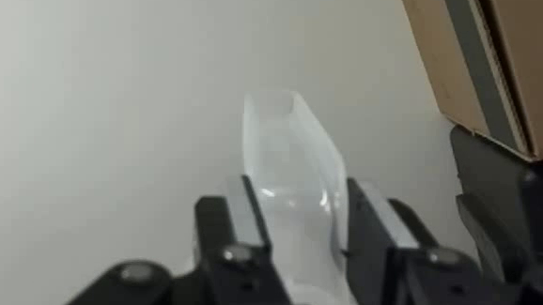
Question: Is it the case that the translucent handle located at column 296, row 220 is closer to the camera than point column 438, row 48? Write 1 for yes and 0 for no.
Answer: 1

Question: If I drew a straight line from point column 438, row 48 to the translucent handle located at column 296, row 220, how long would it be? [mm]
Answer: Looks like 703mm.

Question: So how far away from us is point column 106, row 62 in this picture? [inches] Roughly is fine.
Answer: 44in or so.

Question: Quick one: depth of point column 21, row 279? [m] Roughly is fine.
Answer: Point column 21, row 279 sits about 1.24m away.

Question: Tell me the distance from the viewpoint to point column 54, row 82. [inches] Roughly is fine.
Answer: About 45in from the camera.

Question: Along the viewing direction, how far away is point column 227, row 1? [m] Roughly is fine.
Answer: Point column 227, row 1 sits about 1.10m away.

